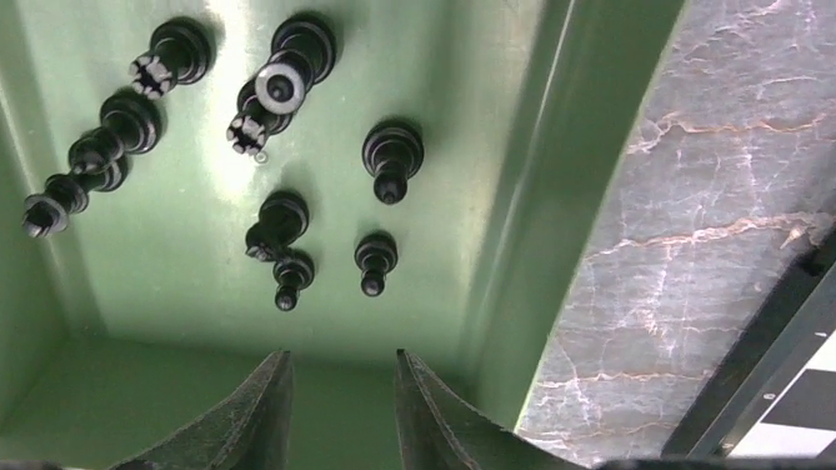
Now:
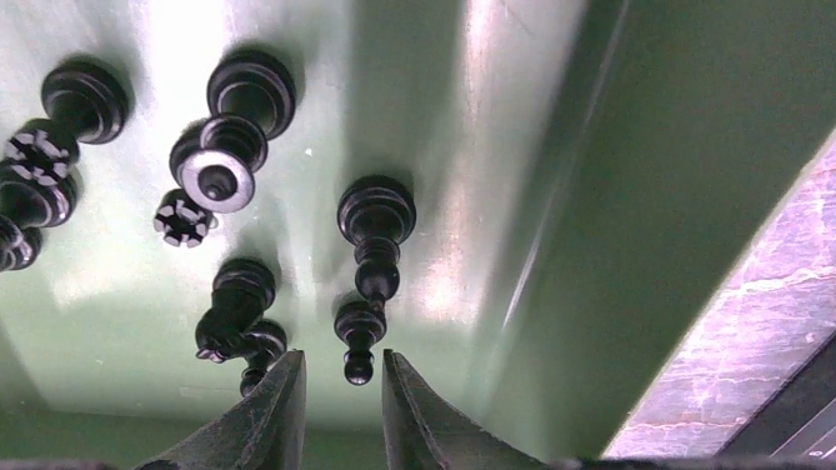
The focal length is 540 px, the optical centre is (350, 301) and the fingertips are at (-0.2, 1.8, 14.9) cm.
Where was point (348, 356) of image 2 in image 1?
[365, 274]
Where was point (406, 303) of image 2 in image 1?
[414, 238]
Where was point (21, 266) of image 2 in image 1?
[110, 188]
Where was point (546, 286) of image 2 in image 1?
[528, 231]
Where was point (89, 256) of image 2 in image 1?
[162, 187]
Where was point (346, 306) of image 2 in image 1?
[365, 238]
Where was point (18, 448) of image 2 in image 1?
[79, 370]
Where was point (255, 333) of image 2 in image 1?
[290, 255]
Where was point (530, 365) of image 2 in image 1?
[515, 308]
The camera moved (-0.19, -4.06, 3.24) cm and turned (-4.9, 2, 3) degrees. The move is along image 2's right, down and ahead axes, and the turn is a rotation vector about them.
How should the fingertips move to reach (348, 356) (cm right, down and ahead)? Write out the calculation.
Match in image 1: (365, 274)
Lens distortion: small
Corrected for the turn = (365, 274) rotated by (4.9, -2, -3) degrees = (344, 227)
Parallax in y = 227 - 356 = -129 px
Pixels from centre = 227 - 301 = -74 px
Depth = (focal length * move down - pixels from centre * move ahead) / parallax = (540 * (-4.06) - (-74) * 3.24) / (-129) = (-2192.4 - (-239.76)) / (-129) = -1952.64 / (-129) = 15.1 cm
Right of the camera = (x - centre x) * depth / focal length = (348 - 350) * 15.1 / 540 = -0.1 cm
Down from the camera = (y - centre y) * depth / focal length = (356 - 301) * 15.1 / 540 = 1.5 cm
From the fingertips = (right, down, depth) - fingertips = (-0.1, 1.5, 15.1) - (-0.2, 1.8, 14.9) = (0.1, -0.3, 0.2) cm
Is that point where the fingertips would close? yes
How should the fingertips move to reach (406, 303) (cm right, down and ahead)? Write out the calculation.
Match in image 1: (414, 238)
Lens distortion: small
Corrected for the turn = (414, 238) rotated by (4.9, -2, -3) degrees = (391, 188)
Parallax in y = 188 - 303 = -115 px
Pixels from centre = 188 - 301 = -113 px
Depth = (focal length * move down - pixels from centre * move ahead) / parallax = (540 * (-4.06) - (-113) * 3.24) / (-115) = (-2192.4 - (-366.12)) / (-115) = -1826.28 / (-115) = 15.9 cm
Right of the camera = (x - centre x) * depth / focal length = (406 - 350) * 15.9 / 540 = 1.6 cm
Down from the camera = (y - centre y) * depth / focal length = (303 - 301) * 15.9 / 540 = 0.1 cm
From the fingertips = (right, down, depth) - fingertips = (1.6, 0.1, 15.9) - (-0.2, 1.8, 14.9) = (1.8, -1.7, 1.0) cm
Is that point where the fingertips would close? no
